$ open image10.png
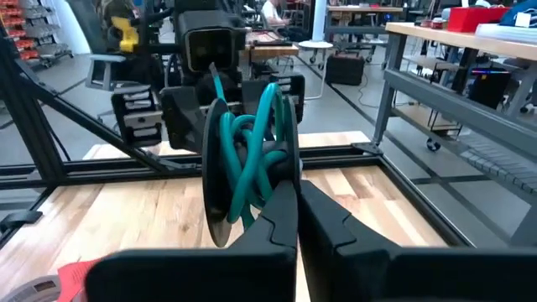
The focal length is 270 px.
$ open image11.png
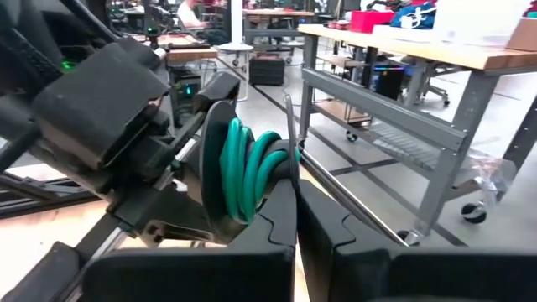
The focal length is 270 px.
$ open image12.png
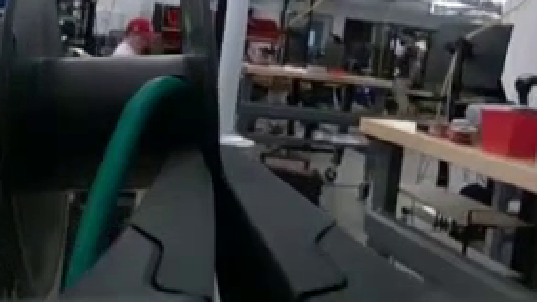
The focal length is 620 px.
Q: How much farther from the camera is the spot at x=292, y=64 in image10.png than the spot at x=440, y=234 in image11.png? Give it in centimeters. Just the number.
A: 316
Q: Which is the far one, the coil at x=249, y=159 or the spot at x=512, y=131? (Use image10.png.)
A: spot at x=512, y=131
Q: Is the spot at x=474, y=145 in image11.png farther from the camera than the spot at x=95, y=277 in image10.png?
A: yep
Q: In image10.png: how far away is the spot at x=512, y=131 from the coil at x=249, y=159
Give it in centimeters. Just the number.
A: 133
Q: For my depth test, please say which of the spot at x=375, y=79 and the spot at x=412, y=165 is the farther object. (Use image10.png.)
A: spot at x=375, y=79
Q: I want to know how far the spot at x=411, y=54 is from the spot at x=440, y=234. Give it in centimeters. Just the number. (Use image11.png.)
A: 101
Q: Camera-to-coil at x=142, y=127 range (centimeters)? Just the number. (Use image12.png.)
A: 11
